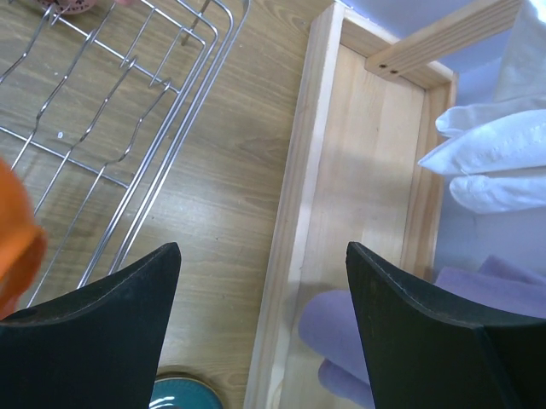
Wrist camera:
### Point (135, 381) or point (212, 128): which one is nearer the camera?
point (135, 381)

### I want to know how far point (169, 258) is from point (212, 128). Give it in cm. Number only.
27.1

### camera to point (8, 177) distance pls
Give it in cm. Number only.
12.9

### Could you work out the distance between point (135, 381) and point (49, 43)? Give it in cm. Number only.
33.6

### Give the depth of point (169, 258) relative to the camera. Give it in cm. Number only.
13.5

### What's the depth of point (49, 43) in this frame? Give it in cm. Number only.
30.8

### distance camera point (242, 161)
Give it in cm. Number only.
39.9

### Tell me the distance from the camera to point (20, 239). Give it in cm. Number only.
12.6

